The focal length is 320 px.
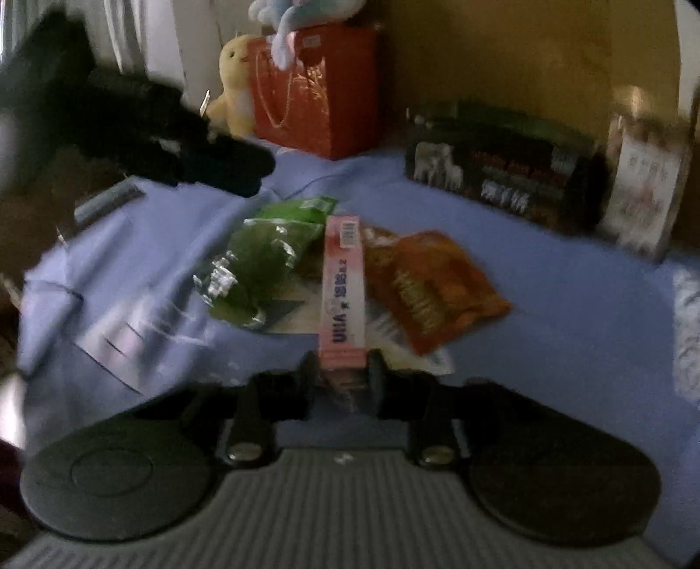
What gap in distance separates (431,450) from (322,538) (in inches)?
1.14

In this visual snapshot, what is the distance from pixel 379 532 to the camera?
3.9 centimetres

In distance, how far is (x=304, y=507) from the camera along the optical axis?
44mm

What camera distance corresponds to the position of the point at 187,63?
1.751ft

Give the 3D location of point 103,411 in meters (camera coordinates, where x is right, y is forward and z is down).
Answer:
(-0.224, 0.230, 0.125)

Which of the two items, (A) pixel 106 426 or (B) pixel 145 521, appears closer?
(B) pixel 145 521

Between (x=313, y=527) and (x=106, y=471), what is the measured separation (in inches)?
1.65

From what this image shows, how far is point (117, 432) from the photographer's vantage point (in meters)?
0.055

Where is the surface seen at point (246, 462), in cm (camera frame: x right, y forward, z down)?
(-1.8, 5.4, 3.5)

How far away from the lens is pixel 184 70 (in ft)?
1.770

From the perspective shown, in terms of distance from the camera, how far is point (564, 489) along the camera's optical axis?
0.039m

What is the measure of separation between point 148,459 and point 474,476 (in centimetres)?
6.3

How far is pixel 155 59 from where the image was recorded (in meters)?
0.558

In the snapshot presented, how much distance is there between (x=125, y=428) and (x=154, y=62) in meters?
0.863

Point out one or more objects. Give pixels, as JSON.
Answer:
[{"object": "pink snack box", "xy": [343, 289]}, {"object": "blue bedsheet", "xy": [547, 315]}, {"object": "orange packet", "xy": [433, 289]}, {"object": "green packet", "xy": [267, 258]}]

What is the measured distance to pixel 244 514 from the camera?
0.041 meters
